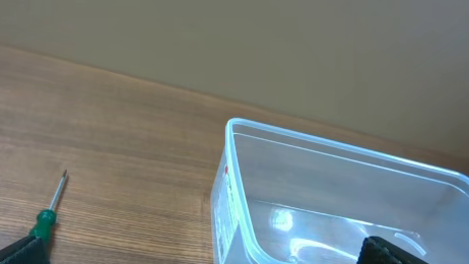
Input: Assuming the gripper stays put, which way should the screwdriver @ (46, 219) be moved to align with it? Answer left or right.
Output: Right
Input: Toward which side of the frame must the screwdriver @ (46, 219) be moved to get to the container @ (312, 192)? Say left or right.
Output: Right
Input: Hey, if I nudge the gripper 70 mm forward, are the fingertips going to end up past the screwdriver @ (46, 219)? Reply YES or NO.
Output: NO
